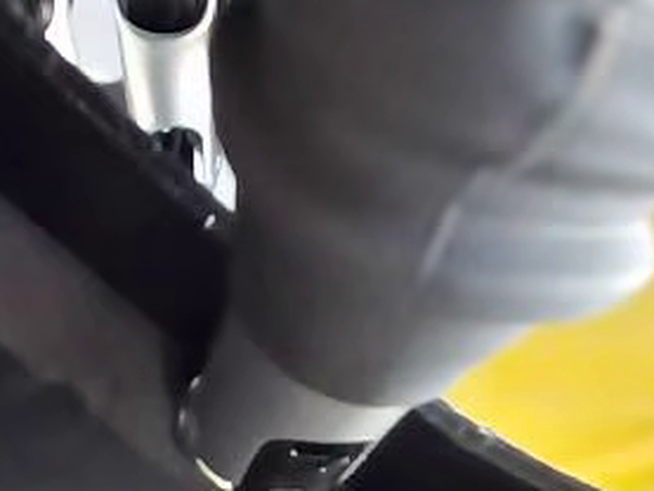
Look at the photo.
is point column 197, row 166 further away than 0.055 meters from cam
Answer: Yes.
